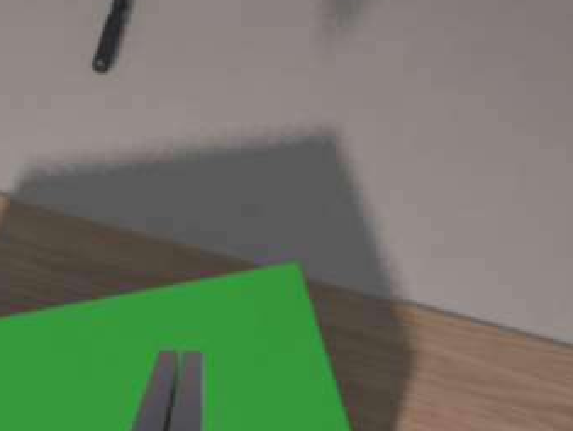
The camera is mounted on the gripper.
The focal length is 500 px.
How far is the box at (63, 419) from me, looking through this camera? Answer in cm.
about 18 cm

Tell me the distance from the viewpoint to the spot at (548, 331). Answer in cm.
about 31 cm

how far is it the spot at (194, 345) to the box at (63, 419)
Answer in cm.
about 5 cm

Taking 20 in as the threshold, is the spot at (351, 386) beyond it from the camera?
nope

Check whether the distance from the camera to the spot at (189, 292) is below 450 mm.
yep

